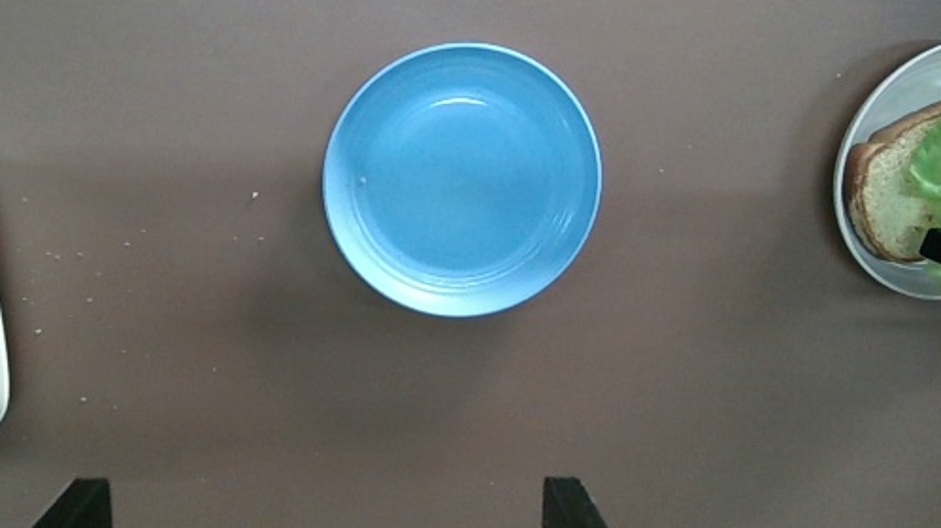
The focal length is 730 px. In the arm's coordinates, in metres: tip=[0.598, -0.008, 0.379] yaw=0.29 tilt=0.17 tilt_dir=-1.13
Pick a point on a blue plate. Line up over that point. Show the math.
Blue plate: at (464, 157)
Spot straight below the gripper: (347, 173)
Error right in the picture ~ 0.084 m
Error up in the picture ~ 0.009 m
Picture right, in the arm's axes = (cos(yaw), sin(yaw)) = (cos(0.29), sin(0.29)) = (0.958, 0.286)
Picture up, in the arm's axes = (-sin(yaw), cos(yaw)) = (-0.286, 0.958)
Move = error right * picture right + error up * picture up = 0.084 * (0.958, 0.286) + 0.009 * (-0.286, 0.958) = (0.078, 0.033) m
Target = tip + move = (0.598, -0.008) + (0.078, 0.033) = (0.676, 0.025) m
Length of the move = sqrt(0.078**2 + 0.033**2) = 0.085 m
Lined up already (within 0.02 m)? 0.085 >= 0.02, so no
